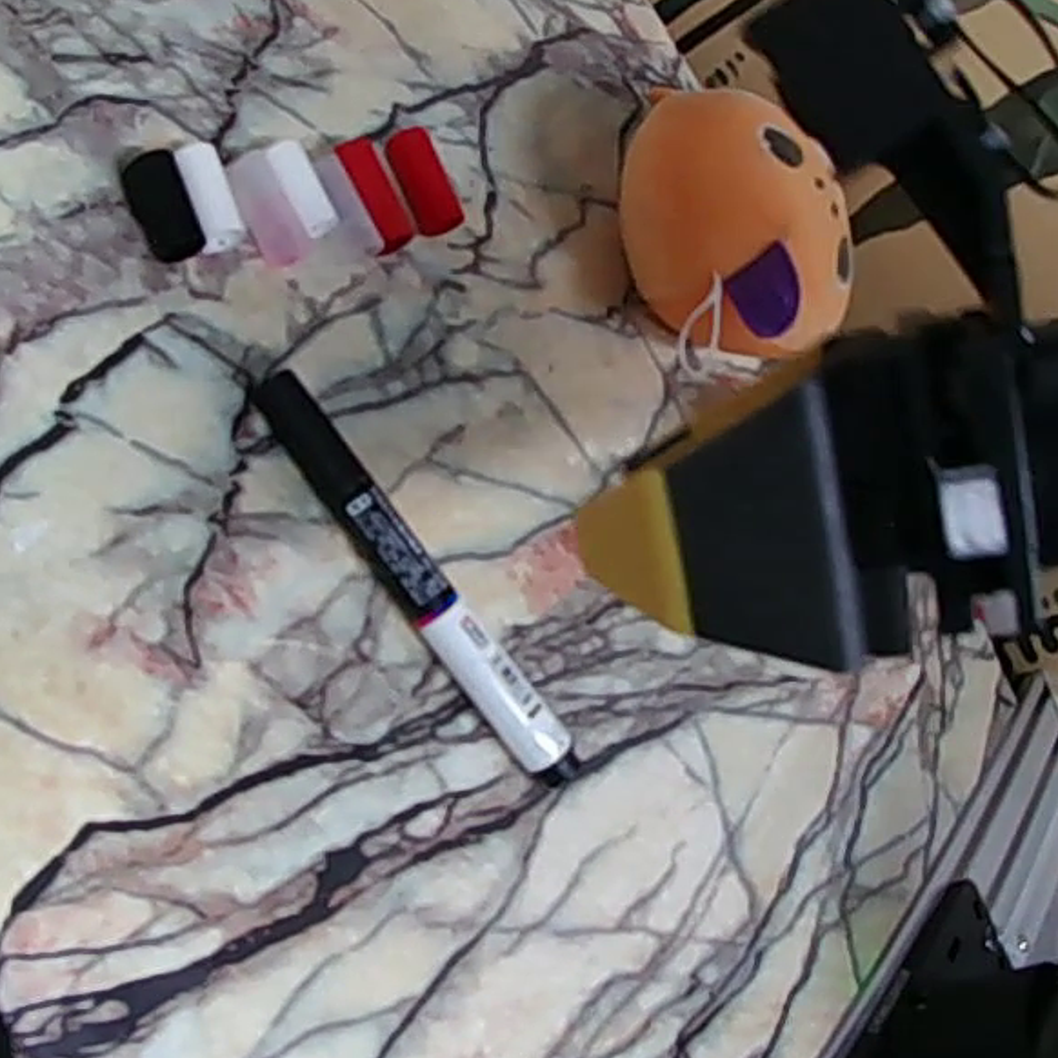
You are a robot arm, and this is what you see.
| width across the orange plush toy | 9.1 centimetres. |
| the black marker camera range | 33.3 centimetres. |
